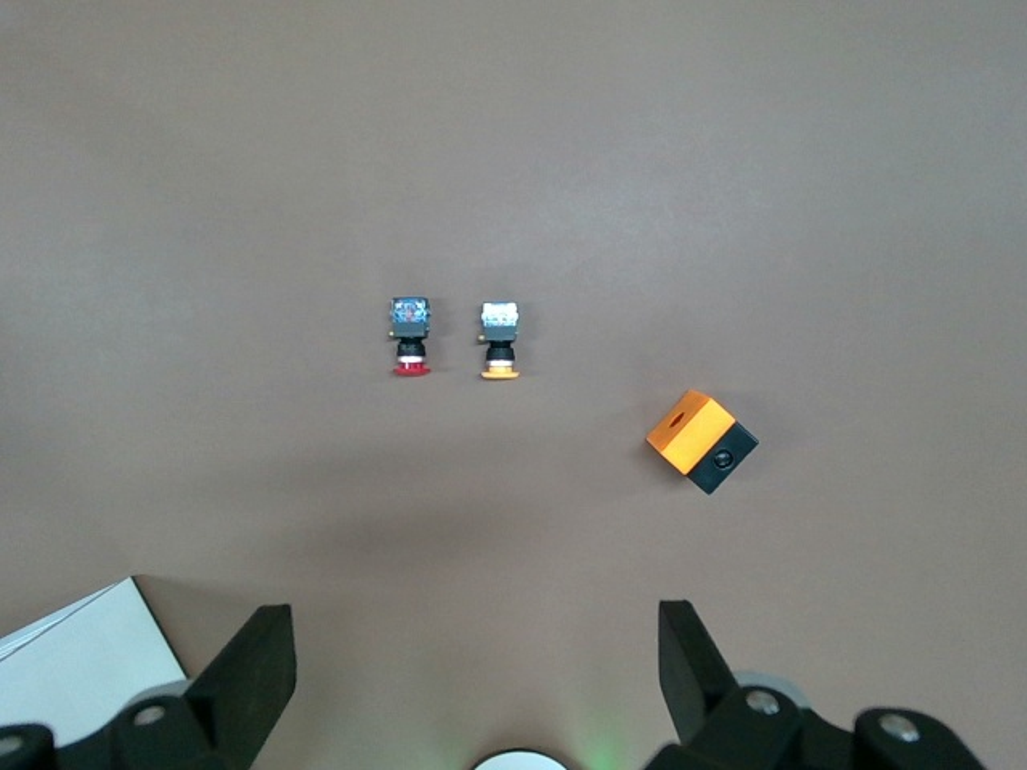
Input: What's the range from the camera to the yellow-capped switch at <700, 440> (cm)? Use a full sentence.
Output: Relative to the camera, the yellow-capped switch at <700, 440> sits at a depth of 59.1 centimetres.
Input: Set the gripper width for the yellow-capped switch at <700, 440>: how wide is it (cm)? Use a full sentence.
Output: To grasp the yellow-capped switch at <700, 440>, the gripper must open about 8.4 centimetres.
